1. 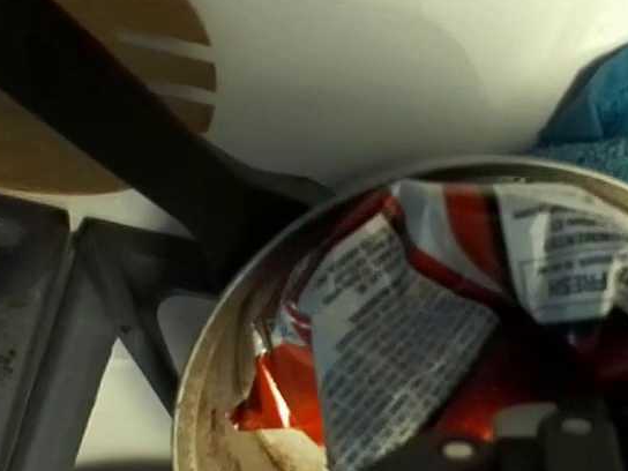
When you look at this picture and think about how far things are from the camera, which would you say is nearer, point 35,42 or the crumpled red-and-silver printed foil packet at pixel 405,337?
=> crumpled red-and-silver printed foil packet at pixel 405,337
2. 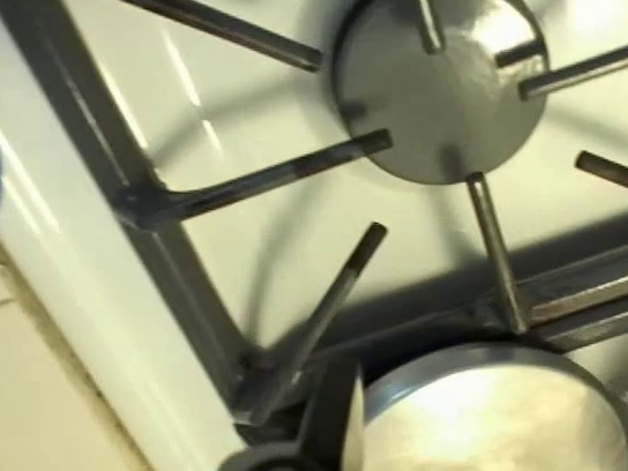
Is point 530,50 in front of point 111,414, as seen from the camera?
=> yes
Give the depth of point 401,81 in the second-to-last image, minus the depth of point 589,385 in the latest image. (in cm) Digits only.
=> -7.7
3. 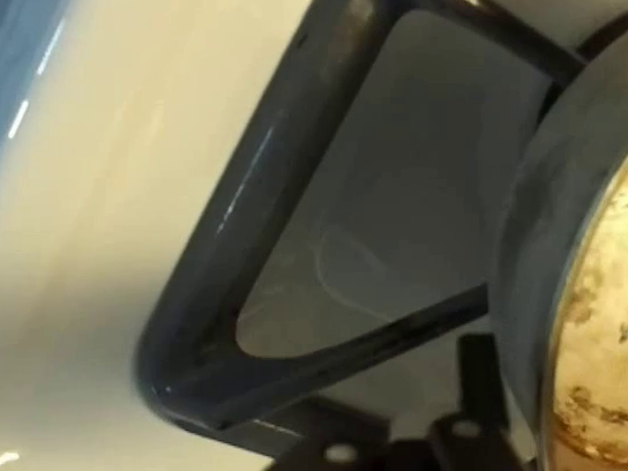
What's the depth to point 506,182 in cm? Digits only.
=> 24.0
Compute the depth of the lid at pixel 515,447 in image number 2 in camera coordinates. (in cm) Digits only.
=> 34.8
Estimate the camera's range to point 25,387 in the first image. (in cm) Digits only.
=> 26.9
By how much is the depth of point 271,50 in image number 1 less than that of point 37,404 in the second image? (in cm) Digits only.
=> 11.8
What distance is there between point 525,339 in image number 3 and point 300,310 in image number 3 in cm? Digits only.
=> 9.3
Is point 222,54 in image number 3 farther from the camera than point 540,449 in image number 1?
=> yes
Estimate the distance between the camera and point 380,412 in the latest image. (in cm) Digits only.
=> 26.4
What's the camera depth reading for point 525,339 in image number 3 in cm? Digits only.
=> 16.0
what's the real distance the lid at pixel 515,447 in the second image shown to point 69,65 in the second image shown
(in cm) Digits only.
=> 22.8
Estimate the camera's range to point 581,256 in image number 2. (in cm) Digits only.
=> 36.7
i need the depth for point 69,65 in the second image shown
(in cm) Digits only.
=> 31.5
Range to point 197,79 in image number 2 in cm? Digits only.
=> 33.1
